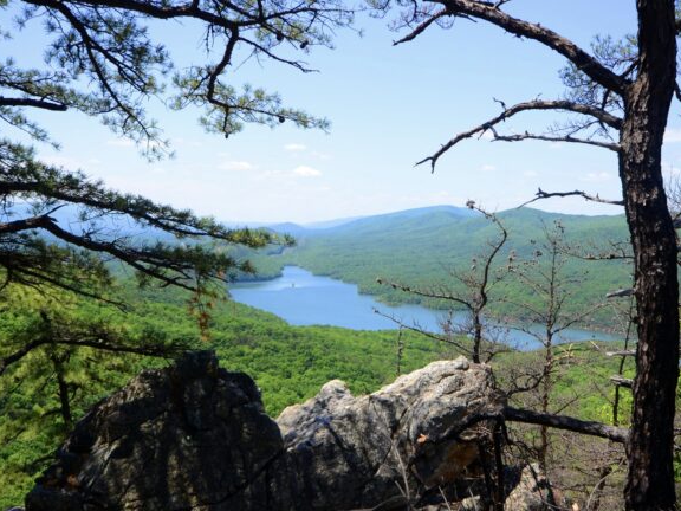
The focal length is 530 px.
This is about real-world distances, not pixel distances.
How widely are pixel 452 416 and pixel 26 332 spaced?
4.26 metres

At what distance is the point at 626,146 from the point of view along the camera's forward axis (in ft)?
9.28

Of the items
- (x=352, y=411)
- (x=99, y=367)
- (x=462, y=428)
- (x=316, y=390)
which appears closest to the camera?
(x=462, y=428)

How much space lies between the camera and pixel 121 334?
5.14 metres

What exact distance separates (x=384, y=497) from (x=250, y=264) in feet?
9.40

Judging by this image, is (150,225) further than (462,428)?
Yes

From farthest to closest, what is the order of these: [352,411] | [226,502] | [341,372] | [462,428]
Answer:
1. [341,372]
2. [352,411]
3. [226,502]
4. [462,428]

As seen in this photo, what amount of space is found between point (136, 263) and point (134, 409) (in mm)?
1625

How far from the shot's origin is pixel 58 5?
381 centimetres

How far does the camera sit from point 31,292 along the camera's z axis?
19.5ft

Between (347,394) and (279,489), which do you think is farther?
(347,394)

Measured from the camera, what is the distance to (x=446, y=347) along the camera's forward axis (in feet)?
44.6

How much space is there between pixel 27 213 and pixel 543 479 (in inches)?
166

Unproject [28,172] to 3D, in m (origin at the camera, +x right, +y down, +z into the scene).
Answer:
(-2.41, -0.64, 3.91)

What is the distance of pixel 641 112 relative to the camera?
9.07 feet

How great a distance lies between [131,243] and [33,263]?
97 cm

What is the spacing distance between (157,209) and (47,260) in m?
1.14

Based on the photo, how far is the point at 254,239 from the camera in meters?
4.38

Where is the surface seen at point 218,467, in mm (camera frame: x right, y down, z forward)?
(-1144, 1979, 4866)

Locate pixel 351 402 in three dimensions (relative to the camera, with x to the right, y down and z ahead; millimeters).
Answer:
(117, 1668, 6038)

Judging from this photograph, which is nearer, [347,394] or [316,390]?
[347,394]

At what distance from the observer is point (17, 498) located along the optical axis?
993 centimetres

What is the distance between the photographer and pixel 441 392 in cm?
559
